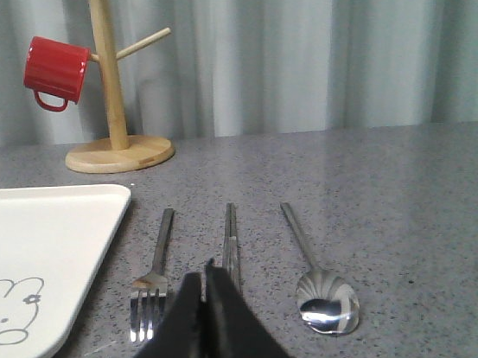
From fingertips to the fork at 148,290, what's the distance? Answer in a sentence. The separation between the fingertips and the fork at 148,290 measures 6.4 in.
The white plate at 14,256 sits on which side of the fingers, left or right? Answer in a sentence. From the hand's current position, the white plate at 14,256 is to the left.
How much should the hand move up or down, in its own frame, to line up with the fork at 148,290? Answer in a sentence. The gripper's vertical error to the fork at 148,290, expressed in its own frame, is 3.4 in down.
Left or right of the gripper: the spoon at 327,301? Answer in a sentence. Relative to the gripper, the spoon at 327,301 is on the right.
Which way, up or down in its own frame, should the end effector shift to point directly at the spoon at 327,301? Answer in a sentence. In the gripper's frame, the vertical direction toward the spoon at 327,301 is down.
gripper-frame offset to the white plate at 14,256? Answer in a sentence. In the gripper's frame, the offset from the fingertips to the white plate at 14,256 is 6.2 in left, 4.2 in down and 8.3 in forward.
